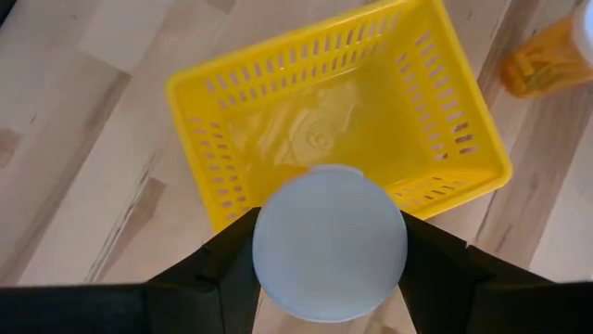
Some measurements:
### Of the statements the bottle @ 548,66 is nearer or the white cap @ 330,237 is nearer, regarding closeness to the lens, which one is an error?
The bottle is nearer.

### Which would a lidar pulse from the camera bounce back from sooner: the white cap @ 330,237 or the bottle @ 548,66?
The white cap.

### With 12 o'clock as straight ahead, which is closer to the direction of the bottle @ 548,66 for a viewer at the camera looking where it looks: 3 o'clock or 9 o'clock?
3 o'clock.

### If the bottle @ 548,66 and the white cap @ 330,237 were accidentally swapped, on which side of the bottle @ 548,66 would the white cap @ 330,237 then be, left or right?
Right.

